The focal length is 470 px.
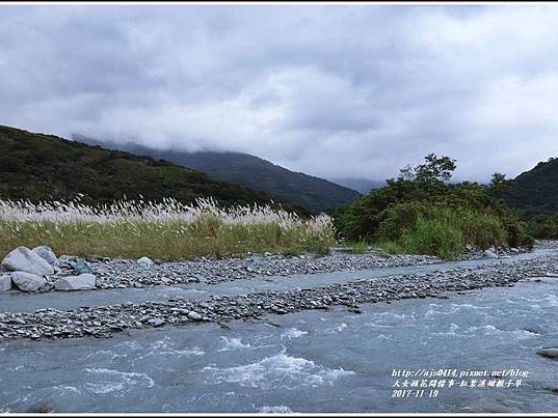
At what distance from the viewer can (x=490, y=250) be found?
15.2 meters

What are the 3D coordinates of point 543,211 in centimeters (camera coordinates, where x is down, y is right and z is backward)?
(20, 2506, -4436)

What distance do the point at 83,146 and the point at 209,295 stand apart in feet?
130

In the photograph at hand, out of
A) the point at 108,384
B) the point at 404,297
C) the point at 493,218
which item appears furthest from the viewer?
the point at 493,218

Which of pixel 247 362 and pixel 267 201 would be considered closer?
pixel 247 362

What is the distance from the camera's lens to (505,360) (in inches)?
165

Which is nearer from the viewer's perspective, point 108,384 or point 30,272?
point 108,384

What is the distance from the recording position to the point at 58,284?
278 inches

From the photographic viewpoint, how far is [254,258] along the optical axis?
1111 centimetres

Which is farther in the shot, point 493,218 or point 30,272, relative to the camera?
point 493,218

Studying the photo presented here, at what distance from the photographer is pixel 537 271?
10.6 metres

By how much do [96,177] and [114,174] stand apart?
5.77 ft

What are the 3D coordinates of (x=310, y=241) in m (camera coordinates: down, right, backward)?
(0.85, 0.82, -12.38)

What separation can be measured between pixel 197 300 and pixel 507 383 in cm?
405

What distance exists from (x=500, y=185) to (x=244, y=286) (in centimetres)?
2091

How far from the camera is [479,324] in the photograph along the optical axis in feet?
18.3

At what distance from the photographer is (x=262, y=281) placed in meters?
8.35

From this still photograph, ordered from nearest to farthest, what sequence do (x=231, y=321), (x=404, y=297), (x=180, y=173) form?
(x=231, y=321) < (x=404, y=297) < (x=180, y=173)

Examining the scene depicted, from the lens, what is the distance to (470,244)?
15.2 m

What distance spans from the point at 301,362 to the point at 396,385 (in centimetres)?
86

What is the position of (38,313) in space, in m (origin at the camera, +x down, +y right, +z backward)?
(1.19, -2.71, -5.33)

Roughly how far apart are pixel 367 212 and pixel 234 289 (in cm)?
1064

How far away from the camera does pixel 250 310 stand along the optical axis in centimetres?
602
